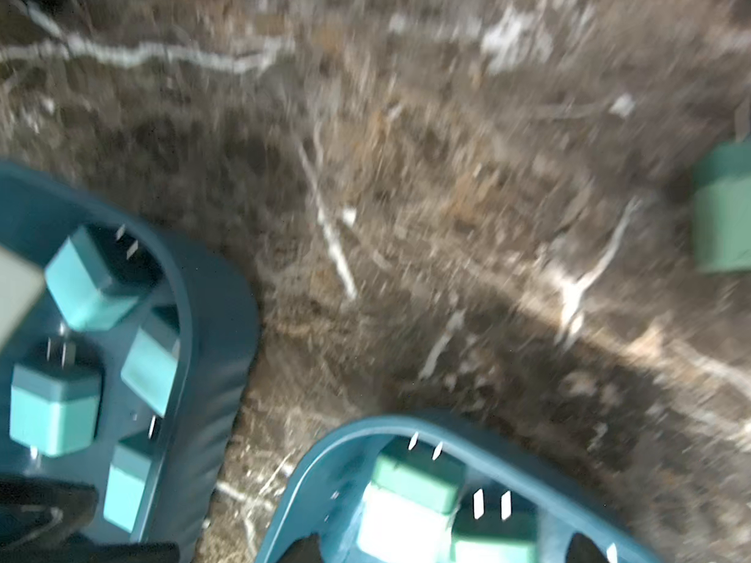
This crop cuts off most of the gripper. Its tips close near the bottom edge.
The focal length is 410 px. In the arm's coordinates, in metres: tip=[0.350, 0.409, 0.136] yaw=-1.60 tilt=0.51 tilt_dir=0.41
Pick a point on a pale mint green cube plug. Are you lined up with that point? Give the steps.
Pale mint green cube plug: at (55, 395)
Spot straight below the gripper: (489, 425)
Offset right in the image ≈ -0.244 m
Offset up in the image ≈ 0.008 m
Image right, in the arm's axes = (cos(yaw), sin(yaw)) = (cos(-1.60), sin(-1.60)) = (-0.029, -1.000)
Image up, in the arm's axes = (-sin(yaw), cos(yaw)) = (1.000, -0.029)
Move = offset right · image right + offset up · image up = -0.244 · (-0.029, -1.000) + 0.008 · (1.000, -0.029) = (0.015, 0.244) m
Target = tip + move = (0.350, 0.409) + (0.015, 0.244) = (0.365, 0.653) m
Distance to move = √(0.015² + 0.244²) = 0.244 m
Lined up (within 0.02 m)? 0.244 ≥ 0.02, so no
